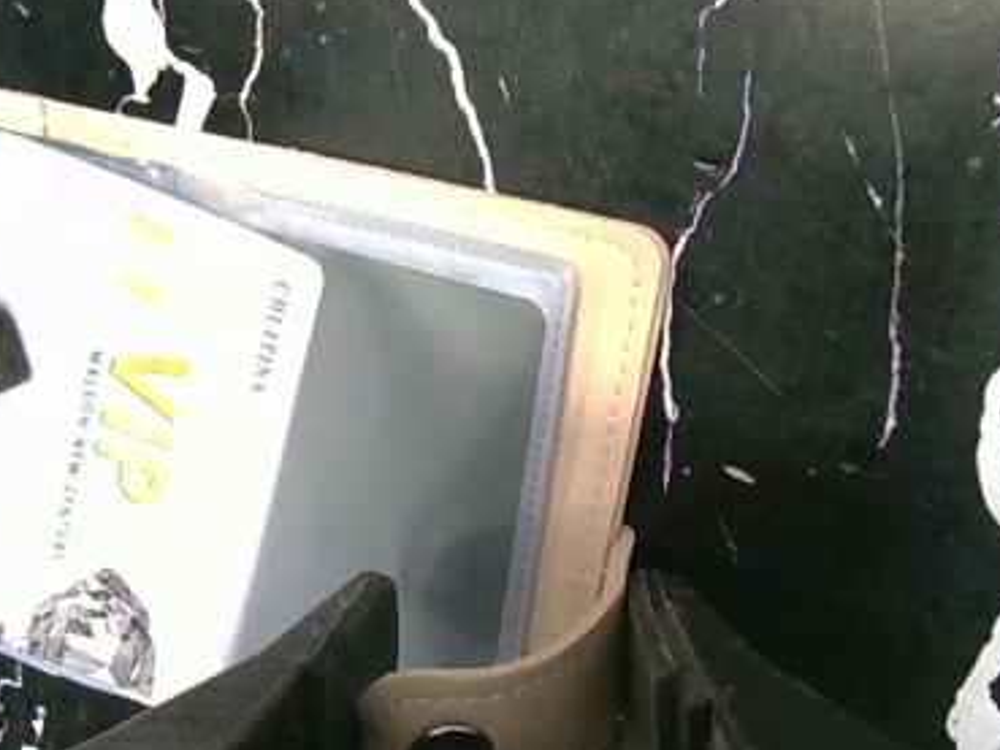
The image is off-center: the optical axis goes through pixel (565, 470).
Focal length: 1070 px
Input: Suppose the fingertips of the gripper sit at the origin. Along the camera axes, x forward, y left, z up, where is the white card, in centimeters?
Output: (2.1, 6.6, 1.3)
